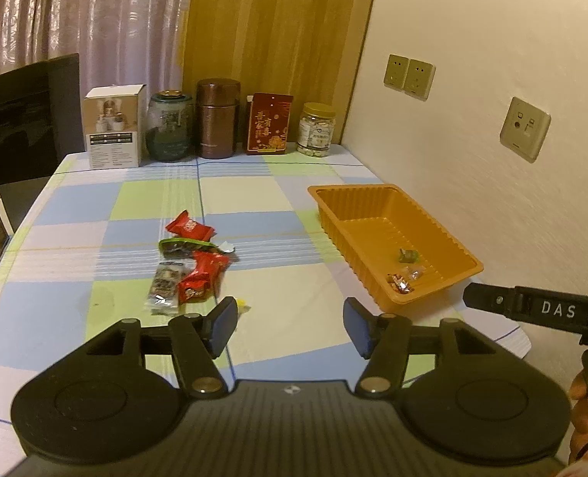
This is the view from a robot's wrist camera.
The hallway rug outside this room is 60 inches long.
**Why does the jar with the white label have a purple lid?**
The lid on that jar is actually yellow, not purple.

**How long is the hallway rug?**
60 inches

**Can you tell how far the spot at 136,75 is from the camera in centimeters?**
115.6 cm

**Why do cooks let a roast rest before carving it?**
Resting lets the juices settle back through the meat so less runs out when it's cut.

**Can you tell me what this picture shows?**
A black two-fingered gripper faces a table with a pastel checked cloth, where small wrapped packets lie near an open bin and several containers stand along the back.

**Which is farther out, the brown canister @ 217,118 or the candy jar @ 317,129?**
The candy jar

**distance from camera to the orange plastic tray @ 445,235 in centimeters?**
45.9 cm

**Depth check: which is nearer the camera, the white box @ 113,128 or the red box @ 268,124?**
The white box

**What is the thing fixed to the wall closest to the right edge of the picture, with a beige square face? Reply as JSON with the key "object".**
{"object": "wall outlet"}

